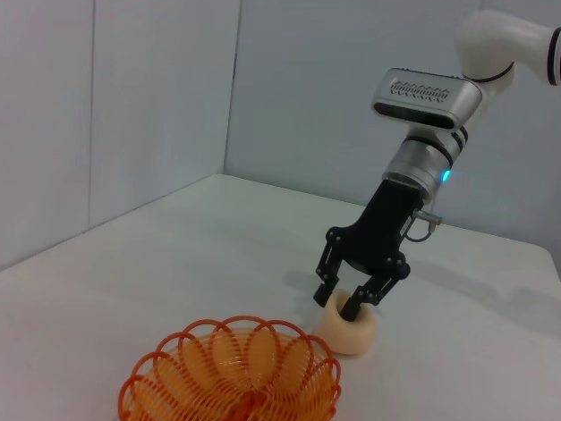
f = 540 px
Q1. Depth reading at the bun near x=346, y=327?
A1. 500 millimeters

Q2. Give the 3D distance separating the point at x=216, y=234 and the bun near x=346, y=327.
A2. 285 millimeters

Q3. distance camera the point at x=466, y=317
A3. 621 millimeters

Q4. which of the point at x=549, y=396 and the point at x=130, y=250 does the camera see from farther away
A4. the point at x=130, y=250

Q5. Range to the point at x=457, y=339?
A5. 573 millimeters

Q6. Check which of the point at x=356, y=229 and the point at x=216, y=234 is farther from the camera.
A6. the point at x=216, y=234

